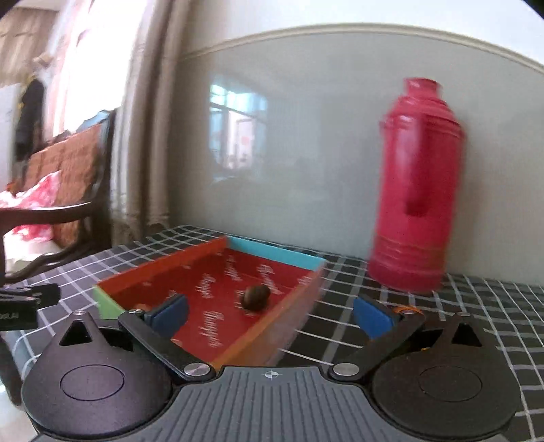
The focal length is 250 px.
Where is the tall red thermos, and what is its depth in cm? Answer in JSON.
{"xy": [413, 190], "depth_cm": 32.3}
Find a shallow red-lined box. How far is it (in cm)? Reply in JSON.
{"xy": [218, 250], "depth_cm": 38.9}
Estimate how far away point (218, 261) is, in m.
0.392
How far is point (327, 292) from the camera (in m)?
0.371
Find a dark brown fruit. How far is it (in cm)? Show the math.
Location: (255, 296)
Opposite edges: (251, 310), (258, 285)
Apparent span = √((258 − 251)² + (310 − 285)²) = 26 px
Real span ≈ 3.2 cm
Distance = focal length × real span / apparent span = 250 × 3.2 / 26 = 30.8 cm
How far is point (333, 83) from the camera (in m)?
0.491
